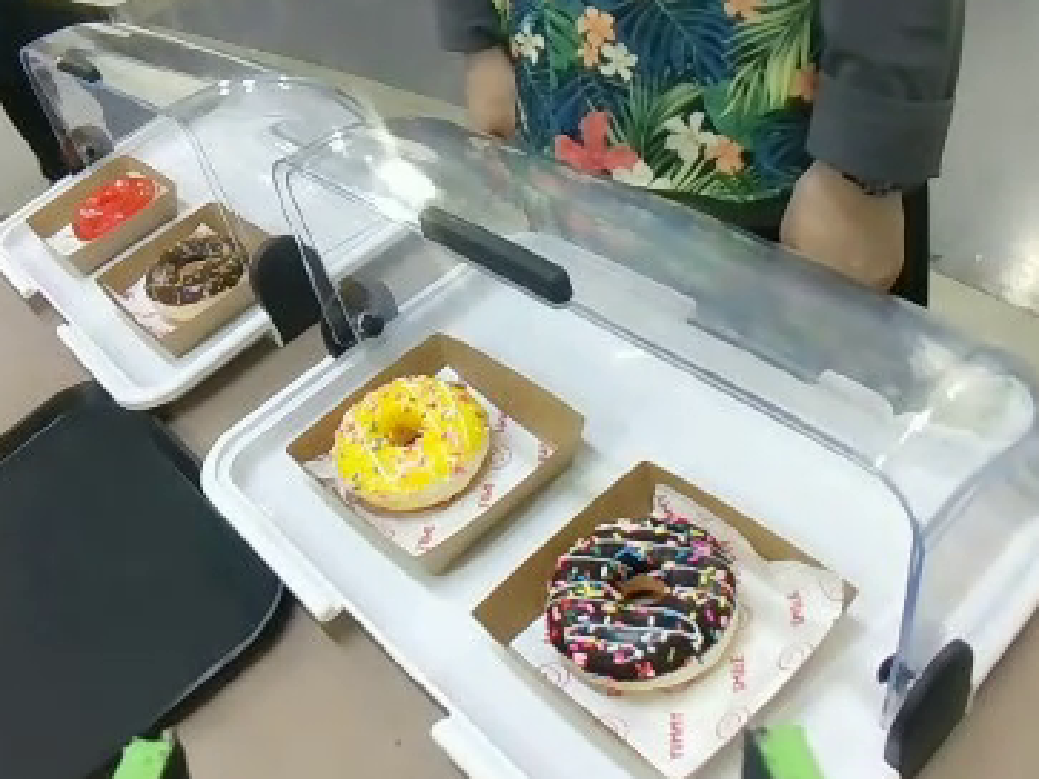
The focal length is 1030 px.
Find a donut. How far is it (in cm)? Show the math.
Location: (642, 614)
Edge pixels: (548, 602), (737, 602)
Apparent span = 737 - 548 = 189 px
Real span ≈ 9.0 cm
Depth = focal length * real span / apparent span = 1030 * 9.0 / 189 = 49.0 cm
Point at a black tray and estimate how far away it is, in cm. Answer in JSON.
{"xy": [64, 594], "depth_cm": 65.3}
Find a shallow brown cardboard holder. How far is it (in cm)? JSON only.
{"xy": [516, 393], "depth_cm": 61.9}
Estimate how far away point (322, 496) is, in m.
0.636
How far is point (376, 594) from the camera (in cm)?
56.9
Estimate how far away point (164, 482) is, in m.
0.698
